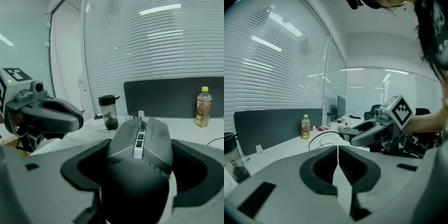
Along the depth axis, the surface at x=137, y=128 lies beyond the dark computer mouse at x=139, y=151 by 2 cm.
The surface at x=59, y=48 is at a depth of 157 cm.
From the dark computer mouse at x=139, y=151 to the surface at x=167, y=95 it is 48 cm.
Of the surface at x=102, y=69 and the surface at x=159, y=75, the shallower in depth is the surface at x=159, y=75.
